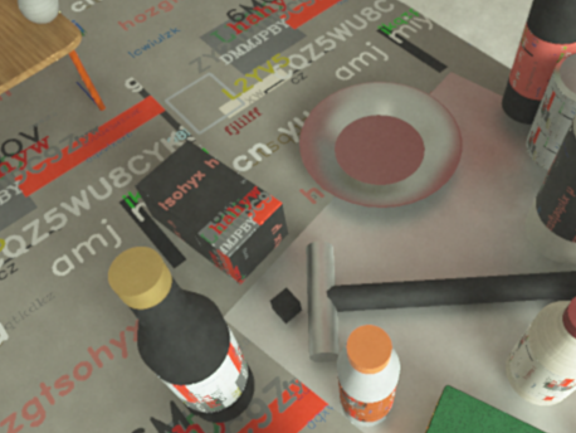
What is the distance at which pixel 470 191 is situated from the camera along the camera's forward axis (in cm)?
58.4

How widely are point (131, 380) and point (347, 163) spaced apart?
31.0cm

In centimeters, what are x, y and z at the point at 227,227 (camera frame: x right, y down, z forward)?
(-5.6, 1.0, 52.1)

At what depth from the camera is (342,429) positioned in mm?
472

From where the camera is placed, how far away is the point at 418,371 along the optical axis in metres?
0.49

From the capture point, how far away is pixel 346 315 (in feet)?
1.72

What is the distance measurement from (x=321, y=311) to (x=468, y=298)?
134 mm

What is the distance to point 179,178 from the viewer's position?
558mm

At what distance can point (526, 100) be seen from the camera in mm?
597

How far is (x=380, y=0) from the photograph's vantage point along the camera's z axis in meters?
0.76

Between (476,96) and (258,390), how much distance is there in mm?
418

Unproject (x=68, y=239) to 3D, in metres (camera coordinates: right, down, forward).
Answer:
(-0.232, 0.024, 0.604)

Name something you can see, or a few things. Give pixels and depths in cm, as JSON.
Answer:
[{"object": "hammer", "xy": [434, 293], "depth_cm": 50.2}]

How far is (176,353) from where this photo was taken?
35.7 cm
